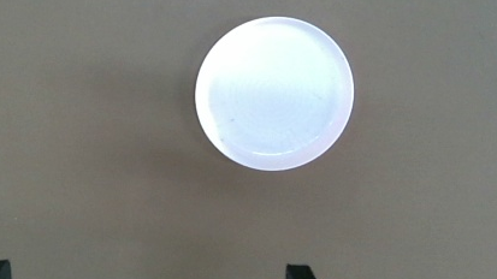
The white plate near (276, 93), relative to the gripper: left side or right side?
right
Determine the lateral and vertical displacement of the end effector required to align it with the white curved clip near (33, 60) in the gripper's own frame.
There isn't a white curved clip in this view.
